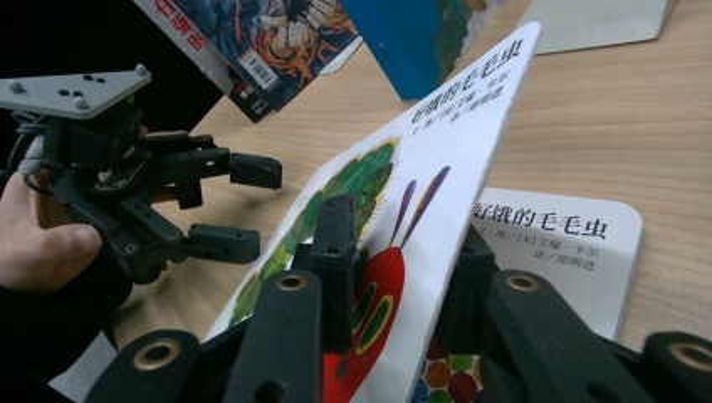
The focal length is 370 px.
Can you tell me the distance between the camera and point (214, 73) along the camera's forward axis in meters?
0.39

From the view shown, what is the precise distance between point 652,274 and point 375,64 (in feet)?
0.90

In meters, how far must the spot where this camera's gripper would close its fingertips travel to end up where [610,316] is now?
0.08

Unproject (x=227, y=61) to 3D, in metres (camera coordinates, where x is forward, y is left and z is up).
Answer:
(0.373, 0.131, 0.143)

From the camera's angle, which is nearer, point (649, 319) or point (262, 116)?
point (649, 319)

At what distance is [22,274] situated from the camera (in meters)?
0.22

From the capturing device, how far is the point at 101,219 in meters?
0.20

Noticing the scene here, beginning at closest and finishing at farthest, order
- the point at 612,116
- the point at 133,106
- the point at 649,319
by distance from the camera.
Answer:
the point at 649,319 → the point at 612,116 → the point at 133,106

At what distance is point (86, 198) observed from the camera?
0.21 m

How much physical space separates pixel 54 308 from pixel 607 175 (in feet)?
1.14

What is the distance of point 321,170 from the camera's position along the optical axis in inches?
10.57

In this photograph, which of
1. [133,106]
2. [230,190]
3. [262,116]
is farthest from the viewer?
[262,116]

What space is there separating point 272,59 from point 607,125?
1.046 feet

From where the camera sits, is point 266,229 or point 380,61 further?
point 266,229

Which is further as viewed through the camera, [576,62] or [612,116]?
[576,62]

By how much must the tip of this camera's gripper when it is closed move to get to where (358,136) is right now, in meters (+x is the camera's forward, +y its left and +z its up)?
(0.165, 0.006, 0.055)

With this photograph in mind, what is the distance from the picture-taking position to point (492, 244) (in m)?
0.16

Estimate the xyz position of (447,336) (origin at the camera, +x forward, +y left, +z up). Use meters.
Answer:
(0.081, -0.020, -0.030)

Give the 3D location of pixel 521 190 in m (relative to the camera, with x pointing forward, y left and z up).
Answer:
(0.169, -0.077, 0.005)

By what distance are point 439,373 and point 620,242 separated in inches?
3.13

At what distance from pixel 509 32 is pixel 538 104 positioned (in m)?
0.08

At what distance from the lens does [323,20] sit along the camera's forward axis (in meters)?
0.39

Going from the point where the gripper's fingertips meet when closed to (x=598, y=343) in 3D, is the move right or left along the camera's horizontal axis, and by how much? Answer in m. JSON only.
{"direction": "right", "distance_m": 0.028}

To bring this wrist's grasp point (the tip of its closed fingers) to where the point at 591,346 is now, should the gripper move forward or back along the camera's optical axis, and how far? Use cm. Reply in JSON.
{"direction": "back", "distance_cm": 5.9}

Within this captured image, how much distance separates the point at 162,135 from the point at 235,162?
0.186ft

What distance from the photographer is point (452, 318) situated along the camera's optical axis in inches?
3.10

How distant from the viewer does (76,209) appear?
0.674 ft
